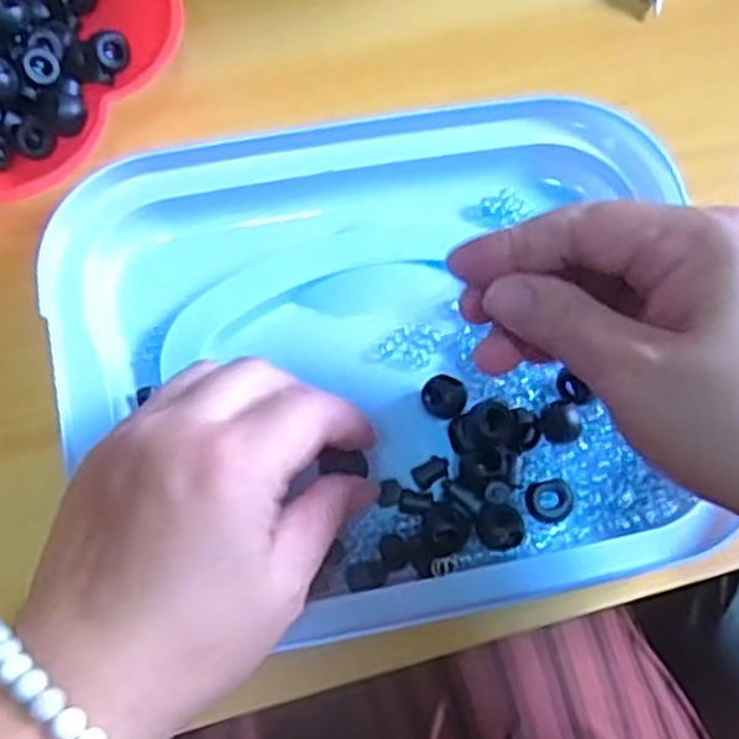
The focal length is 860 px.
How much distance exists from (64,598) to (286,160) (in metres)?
0.214

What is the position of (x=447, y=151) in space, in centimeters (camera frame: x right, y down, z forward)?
(3.5, -9.7, 38.8)

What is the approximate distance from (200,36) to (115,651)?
302mm

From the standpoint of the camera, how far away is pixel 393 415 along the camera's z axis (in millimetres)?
352

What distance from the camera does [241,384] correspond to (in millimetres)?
277

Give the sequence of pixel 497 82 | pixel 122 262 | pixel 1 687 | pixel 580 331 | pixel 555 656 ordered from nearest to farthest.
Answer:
pixel 1 687
pixel 580 331
pixel 122 262
pixel 555 656
pixel 497 82

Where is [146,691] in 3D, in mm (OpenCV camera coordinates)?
(-60, 86, 227)

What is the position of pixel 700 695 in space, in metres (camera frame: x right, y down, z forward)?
(0.239, 0.236, 0.625)

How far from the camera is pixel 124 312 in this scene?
0.352 metres

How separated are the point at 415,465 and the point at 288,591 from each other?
0.097 m

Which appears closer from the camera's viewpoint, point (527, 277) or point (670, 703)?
point (527, 277)

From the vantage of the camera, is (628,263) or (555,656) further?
(555,656)

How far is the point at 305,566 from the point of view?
0.893ft

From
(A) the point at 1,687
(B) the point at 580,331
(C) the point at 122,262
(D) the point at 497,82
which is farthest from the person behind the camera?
(D) the point at 497,82

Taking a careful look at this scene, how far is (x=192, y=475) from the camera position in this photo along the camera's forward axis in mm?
239

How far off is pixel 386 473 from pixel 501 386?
0.193ft

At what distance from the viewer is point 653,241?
0.826 feet

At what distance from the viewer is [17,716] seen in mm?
218

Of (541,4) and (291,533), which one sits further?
(541,4)

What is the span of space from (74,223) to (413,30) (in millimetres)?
200

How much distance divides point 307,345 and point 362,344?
0.92 inches

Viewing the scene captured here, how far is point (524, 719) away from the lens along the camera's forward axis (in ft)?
1.271

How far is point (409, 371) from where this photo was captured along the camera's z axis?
35.9 centimetres
